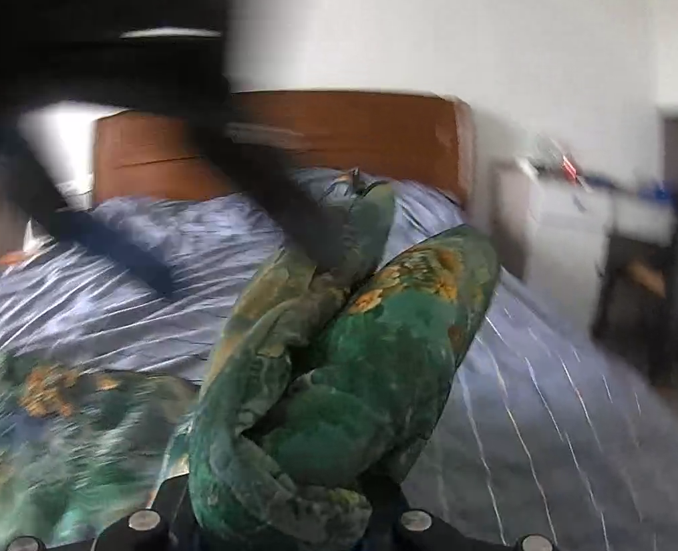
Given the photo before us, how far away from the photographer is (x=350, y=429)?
0.085 m

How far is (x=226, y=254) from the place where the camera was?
107.4 centimetres

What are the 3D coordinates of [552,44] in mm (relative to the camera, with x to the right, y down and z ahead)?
(1173, -1263, 1729)

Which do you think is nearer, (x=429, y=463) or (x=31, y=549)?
(x=31, y=549)

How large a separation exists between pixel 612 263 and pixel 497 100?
938mm

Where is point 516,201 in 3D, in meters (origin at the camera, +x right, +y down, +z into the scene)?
(0.807, -0.353, 1.727)

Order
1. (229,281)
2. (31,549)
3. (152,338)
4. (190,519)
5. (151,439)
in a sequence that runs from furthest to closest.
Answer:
1. (229,281)
2. (152,338)
3. (151,439)
4. (190,519)
5. (31,549)

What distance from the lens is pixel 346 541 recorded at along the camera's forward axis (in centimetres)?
7.3

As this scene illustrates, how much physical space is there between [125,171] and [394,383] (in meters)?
2.047

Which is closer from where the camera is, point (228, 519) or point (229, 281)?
point (228, 519)

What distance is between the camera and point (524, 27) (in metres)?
1.713

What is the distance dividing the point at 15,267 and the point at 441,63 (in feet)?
6.403

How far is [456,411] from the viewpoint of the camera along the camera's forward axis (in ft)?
1.357

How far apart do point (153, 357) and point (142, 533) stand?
49.2 centimetres

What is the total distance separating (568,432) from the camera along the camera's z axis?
370 millimetres

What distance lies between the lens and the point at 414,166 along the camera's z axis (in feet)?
5.829

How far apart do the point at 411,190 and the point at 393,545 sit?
5.102 ft

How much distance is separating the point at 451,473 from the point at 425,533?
27.8cm

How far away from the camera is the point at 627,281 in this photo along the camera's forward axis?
1.703 m

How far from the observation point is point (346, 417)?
0.086 meters

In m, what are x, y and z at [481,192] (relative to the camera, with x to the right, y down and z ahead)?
(0.716, -0.424, 1.937)

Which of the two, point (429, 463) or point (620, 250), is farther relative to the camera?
point (620, 250)

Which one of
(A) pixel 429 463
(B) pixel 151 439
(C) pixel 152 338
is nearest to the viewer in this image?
(B) pixel 151 439
